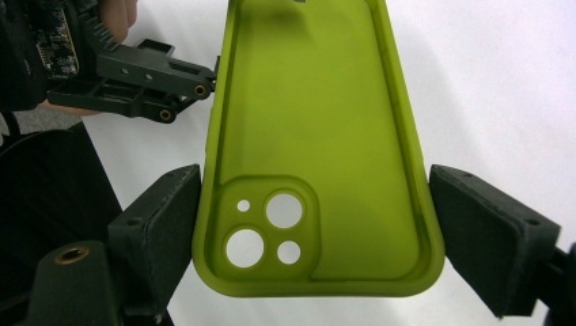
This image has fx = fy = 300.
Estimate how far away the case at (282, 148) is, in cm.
9.4
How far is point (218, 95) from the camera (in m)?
0.099
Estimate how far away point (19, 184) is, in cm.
31.7
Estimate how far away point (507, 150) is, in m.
0.212
